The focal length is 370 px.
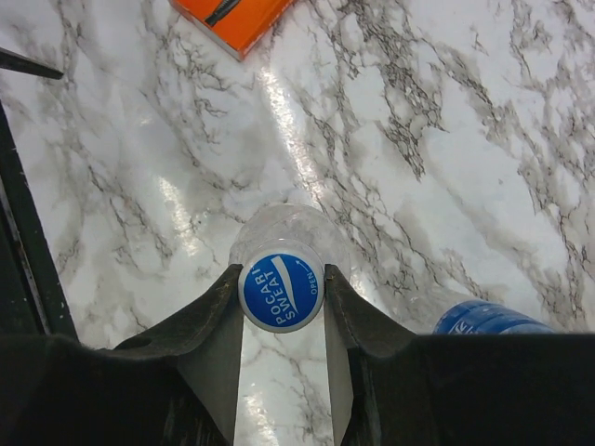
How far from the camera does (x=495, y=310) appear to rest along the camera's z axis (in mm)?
226

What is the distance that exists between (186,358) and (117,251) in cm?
34.1

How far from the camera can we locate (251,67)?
372mm

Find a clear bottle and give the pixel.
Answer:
[279,228]

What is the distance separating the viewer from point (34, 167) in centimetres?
37.2

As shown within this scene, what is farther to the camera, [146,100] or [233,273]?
[146,100]

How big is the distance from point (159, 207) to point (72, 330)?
15.5cm

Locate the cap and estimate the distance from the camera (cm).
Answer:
[281, 288], 12.4 cm

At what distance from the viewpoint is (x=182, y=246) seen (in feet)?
1.199

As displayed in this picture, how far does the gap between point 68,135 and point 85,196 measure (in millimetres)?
67

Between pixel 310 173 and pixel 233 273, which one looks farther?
pixel 310 173

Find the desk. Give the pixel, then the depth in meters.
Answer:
[446,111], 0.366 meters

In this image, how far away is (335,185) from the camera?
1.198 feet

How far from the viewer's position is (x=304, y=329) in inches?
14.17

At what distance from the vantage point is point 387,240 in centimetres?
36.2

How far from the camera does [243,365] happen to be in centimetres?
35.9

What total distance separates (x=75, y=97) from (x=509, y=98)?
44.5 centimetres

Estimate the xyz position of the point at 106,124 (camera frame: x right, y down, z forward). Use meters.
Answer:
(-0.199, -0.103, 0.372)

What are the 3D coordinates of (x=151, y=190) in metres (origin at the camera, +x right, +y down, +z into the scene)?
(-0.151, -0.035, 0.369)
